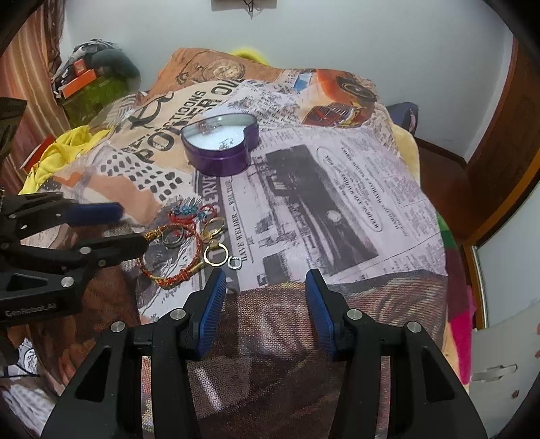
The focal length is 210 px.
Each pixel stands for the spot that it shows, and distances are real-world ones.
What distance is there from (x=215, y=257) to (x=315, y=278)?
83mm

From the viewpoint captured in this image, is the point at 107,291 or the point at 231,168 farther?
the point at 231,168

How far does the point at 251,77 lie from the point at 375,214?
1.802 feet

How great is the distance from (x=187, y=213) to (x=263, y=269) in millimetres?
90

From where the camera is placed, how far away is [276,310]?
0.13 m

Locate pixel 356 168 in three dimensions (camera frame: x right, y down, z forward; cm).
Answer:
(11.1, -6.7, 22.6)

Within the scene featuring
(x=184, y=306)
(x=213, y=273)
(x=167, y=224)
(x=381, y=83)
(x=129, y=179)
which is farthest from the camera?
(x=381, y=83)

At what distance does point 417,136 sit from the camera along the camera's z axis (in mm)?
1266

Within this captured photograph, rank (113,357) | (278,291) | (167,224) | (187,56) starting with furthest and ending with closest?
1. (187,56)
2. (167,224)
3. (278,291)
4. (113,357)

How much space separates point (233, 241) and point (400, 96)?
1.63 metres

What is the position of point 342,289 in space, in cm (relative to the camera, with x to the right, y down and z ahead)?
(5.4, 4.6, 13.2)

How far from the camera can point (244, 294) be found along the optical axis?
137 mm

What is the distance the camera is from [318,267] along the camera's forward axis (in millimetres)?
145

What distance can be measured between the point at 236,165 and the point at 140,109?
269mm

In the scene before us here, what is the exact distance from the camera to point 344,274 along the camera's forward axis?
139 mm

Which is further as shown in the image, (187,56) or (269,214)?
(187,56)

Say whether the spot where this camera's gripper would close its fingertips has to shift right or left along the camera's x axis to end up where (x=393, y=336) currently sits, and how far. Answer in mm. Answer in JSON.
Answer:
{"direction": "right", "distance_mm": 50}

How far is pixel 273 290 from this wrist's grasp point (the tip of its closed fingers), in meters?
0.01

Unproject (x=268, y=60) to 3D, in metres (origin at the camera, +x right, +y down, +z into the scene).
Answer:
(0.030, -1.074, 1.068)

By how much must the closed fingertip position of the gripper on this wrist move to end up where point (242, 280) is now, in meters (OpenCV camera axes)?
(-0.016, 0.004, 0.015)

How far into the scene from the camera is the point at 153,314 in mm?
119

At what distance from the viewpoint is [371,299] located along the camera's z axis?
0.13 metres

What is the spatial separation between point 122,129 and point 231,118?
197mm

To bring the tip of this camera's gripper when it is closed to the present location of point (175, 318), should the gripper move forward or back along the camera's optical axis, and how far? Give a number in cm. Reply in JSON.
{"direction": "back", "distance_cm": 5.6}

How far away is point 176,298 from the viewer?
129 mm

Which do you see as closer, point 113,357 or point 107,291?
point 113,357

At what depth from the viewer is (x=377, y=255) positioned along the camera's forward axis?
150 mm
